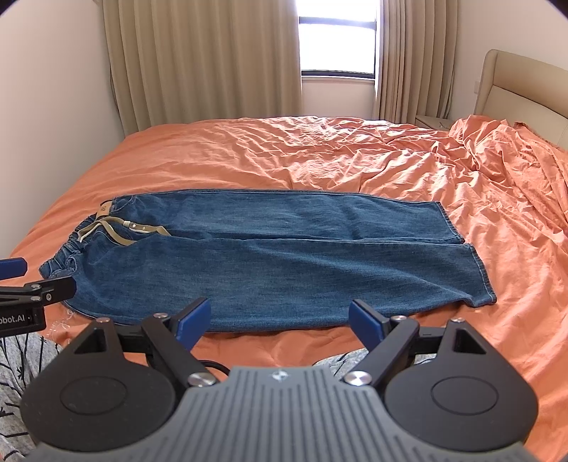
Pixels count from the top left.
Input: I'd like the distance from the camera to the rumpled orange sheet seen at (x=355, y=156). Report lengths in cm. Return JSON.
Output: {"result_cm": 86.4}
Input: How far is point (x=271, y=175) from where the picture was taken? Report lengths in cm. Return JSON.
Output: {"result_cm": 78.6}
Input: How far does point (x=104, y=263) lie from the point of view of this shot? Report lengths in cm. Return JSON.
Output: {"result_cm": 46.8}
Input: So how far away from us is point (x=166, y=290) in this picture? Report lengths in cm. Return JSON.
Output: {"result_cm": 43.9}
